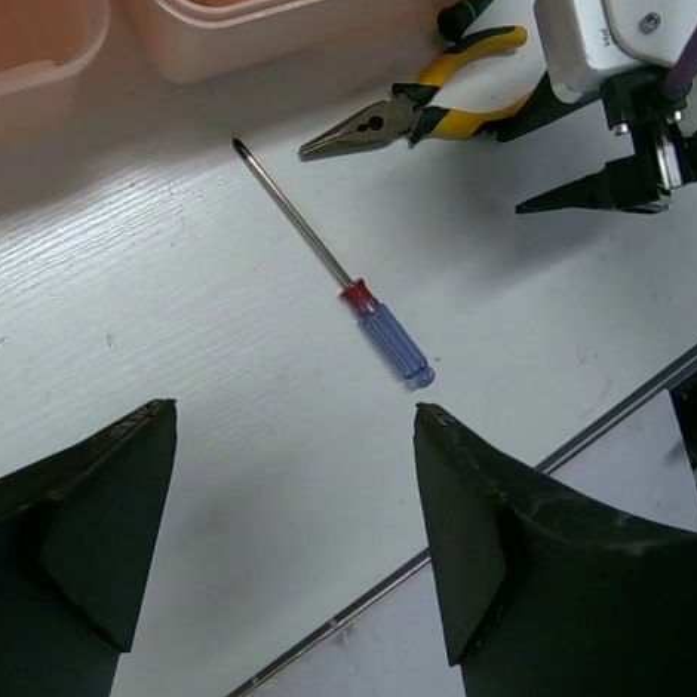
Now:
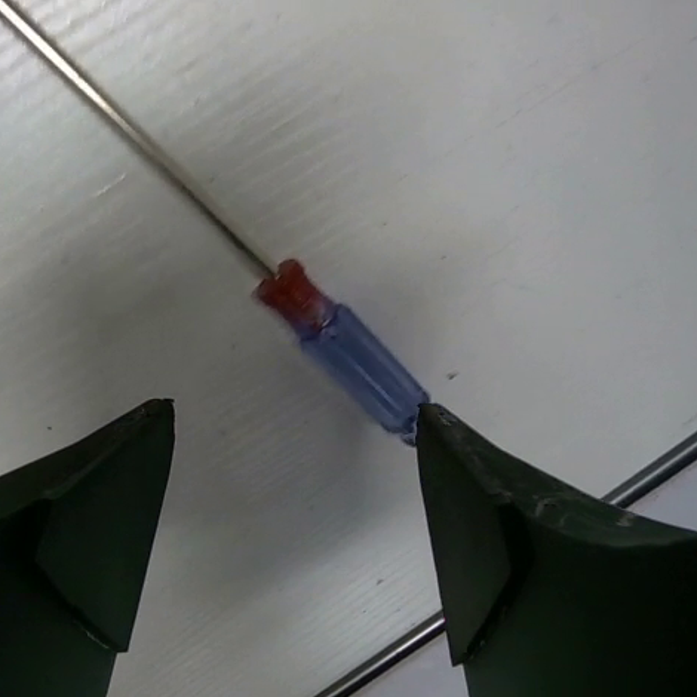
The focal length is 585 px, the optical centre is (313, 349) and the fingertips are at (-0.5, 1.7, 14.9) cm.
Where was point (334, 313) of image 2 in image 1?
[378, 307]
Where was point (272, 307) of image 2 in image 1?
[347, 300]
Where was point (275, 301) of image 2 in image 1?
[348, 296]
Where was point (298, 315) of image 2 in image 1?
[359, 305]
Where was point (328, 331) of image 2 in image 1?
[374, 316]
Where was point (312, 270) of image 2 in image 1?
[369, 284]
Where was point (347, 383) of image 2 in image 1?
[382, 347]
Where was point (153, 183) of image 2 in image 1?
[300, 237]
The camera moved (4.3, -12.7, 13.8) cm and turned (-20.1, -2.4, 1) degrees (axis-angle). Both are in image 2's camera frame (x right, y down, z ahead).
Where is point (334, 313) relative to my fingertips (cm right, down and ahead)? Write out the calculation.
Match in image 1: (378, 307)
Lens distortion: small
With the camera's turn undone = (378, 307) rotated by (20.1, 2.4, -1) degrees = (408, 84)
Disparity in y = 84 - 313 = -229 px
Pixels from centre = 84 - 349 = -265 px
Depth = (focal length * move down - pixels from centre * move ahead) / disparity = (585 * (-12.7) - (-265) * 13.8) / (-229) = (-7429.5 - (-3657)) / (-229) = -3772.5 / (-229) = 16.5 cm
Right of the camera = (x - centre x) * depth / focal length = (334 - 313) * 16.5 / 585 = 0.6 cm
Down from the camera = (y - centre y) * depth / focal length = (313 - 349) * 16.5 / 585 = -1.0 cm
Offset = (right, down, depth) - fingertips = (0.6, -1.0, 16.5) - (-0.5, 1.7, 14.9) = (1.1, -2.7, 1.6) cm
Is that point where the fingertips would close? no
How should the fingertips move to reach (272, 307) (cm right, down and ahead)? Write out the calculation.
Match in image 1: (347, 300)
Lens distortion: small
With the camera's turn undone = (347, 300) rotated by (20.1, 2.4, -1) degrees = (374, 76)
Disparity in y = 76 - 307 = -231 px
Pixels from centre = 76 - 349 = -273 px
Depth = (focal length * move down - pixels from centre * move ahead) / disparity = (585 * (-12.7) - (-273) * 13.8) / (-231) = (-7429.5 - (-3767.4)) / (-231) = -3662.1 / (-231) = 15.9 cm
Right of the camera = (x - centre x) * depth / focal length = (272 - 313) * 15.9 / 585 = -1.1 cm
Down from the camera = (y - centre y) * depth / focal length = (307 - 349) * 15.9 / 585 = -1.1 cm
Offset = (right, down, depth) - fingertips = (-1.1, -1.1, 15.9) - (-0.5, 1.7, 14.9) = (-0.6, -2.8, 1.0) cm
Is that point where the fingertips would close? no
